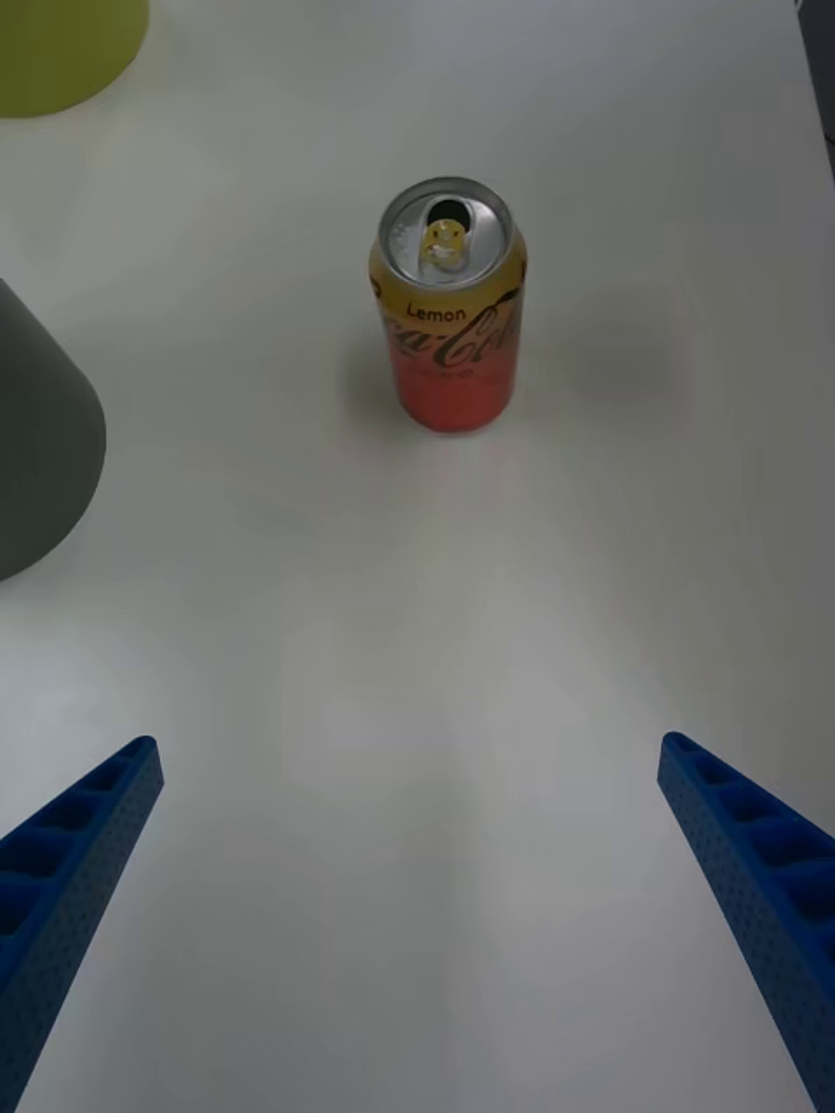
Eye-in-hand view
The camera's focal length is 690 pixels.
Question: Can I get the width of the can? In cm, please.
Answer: 5.9 cm

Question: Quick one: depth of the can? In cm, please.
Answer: 26.2 cm

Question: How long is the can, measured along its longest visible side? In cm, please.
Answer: 12.4 cm

